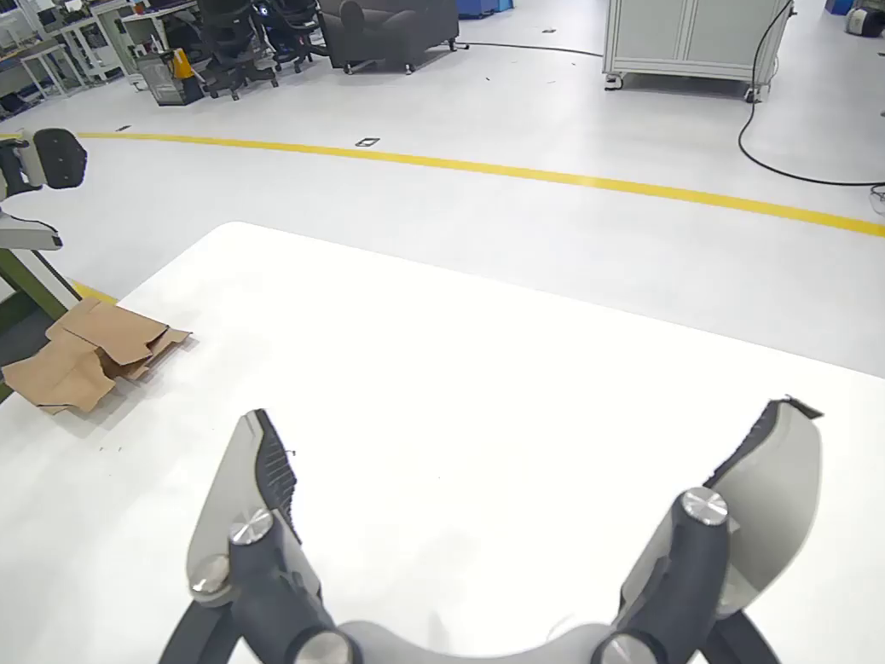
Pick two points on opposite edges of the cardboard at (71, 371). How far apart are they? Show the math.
Physical size ≈ 14.3 cm
Edges: (34, 403), (139, 314)
Size in the image = sqrt((139 - 34)^2 + (403 - 314)^2) = 138 px
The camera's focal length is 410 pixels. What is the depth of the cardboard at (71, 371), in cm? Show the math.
Depth = focal length * physical size / size in the image = 410 * 14.3 / 138 = 42.5 cm
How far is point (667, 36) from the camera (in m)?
2.22
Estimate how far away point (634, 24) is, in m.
2.23
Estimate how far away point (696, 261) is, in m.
1.41
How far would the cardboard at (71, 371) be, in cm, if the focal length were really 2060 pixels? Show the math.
Depth = focal length * physical size / size in the image = 2060 * 14.3 / 138 = 213.5 cm
